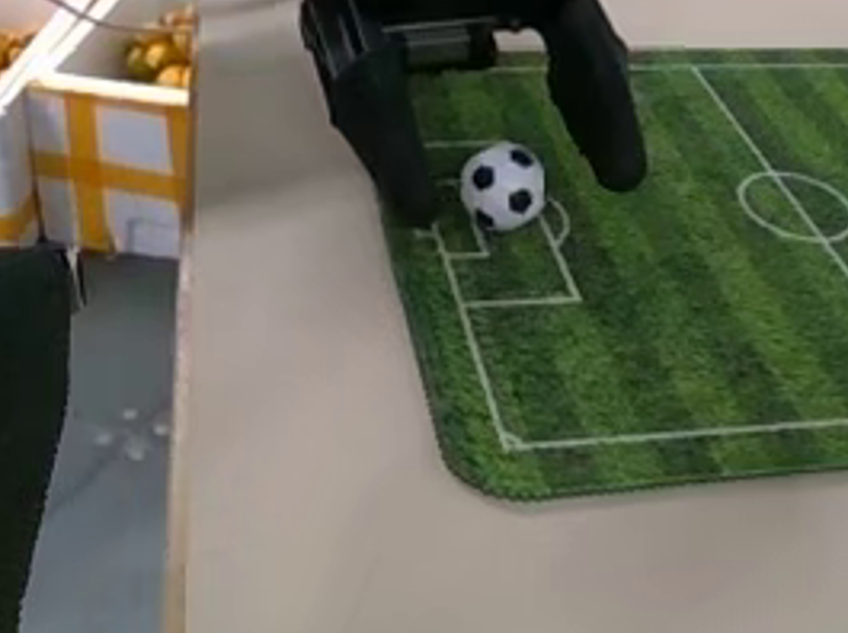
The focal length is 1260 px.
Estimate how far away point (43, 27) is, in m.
1.61
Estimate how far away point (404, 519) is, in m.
0.25
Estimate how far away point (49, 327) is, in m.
0.10
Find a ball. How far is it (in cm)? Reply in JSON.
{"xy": [504, 187], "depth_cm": 32.4}
